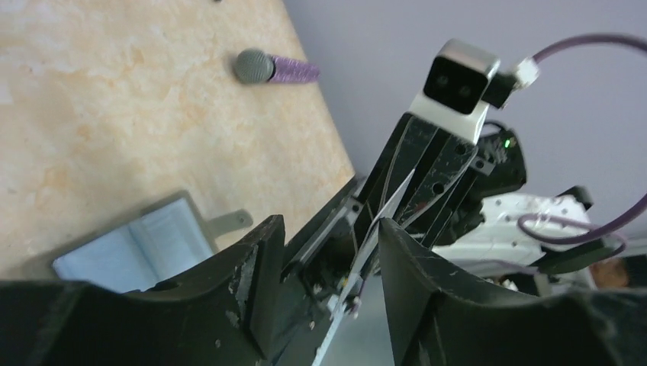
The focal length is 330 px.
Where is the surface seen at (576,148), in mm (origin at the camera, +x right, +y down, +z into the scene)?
(484, -68, 638)

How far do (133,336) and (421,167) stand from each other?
0.22 metres

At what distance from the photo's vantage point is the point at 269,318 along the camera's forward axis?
0.375ft

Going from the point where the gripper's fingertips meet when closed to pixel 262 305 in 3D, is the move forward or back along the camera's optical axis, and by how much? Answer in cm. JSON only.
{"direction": "back", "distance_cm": 4.5}

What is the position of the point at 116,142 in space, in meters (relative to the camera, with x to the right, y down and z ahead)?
(-0.194, -0.037, 0.298)

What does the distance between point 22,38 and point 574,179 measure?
84.6 cm

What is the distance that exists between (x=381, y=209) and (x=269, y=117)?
14.08 inches

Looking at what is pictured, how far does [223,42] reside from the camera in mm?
478

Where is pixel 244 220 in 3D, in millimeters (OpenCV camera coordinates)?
(-89, 40, 348)

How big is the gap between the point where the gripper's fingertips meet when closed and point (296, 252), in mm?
347

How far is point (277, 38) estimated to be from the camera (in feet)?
2.06

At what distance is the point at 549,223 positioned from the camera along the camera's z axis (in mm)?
420

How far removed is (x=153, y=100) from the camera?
0.35 m

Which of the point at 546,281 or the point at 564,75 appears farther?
the point at 546,281

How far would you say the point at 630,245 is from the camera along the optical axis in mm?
663

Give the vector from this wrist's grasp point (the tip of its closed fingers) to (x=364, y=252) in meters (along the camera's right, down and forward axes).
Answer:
(0.021, 0.022, 0.050)

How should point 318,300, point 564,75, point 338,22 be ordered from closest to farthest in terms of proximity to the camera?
point 318,300 < point 564,75 < point 338,22

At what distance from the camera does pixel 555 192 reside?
0.68 metres

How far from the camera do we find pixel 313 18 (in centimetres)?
72.6

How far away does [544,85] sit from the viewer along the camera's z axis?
0.62m

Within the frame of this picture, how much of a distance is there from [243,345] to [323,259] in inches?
17.37

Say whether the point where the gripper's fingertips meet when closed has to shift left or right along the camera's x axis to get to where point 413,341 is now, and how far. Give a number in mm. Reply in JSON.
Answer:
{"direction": "right", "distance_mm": 21}

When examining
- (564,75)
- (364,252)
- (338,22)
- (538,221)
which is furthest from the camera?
(338,22)

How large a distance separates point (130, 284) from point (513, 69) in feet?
1.09

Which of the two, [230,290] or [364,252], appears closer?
[230,290]

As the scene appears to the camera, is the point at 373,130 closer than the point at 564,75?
No

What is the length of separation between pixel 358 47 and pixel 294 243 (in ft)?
1.51
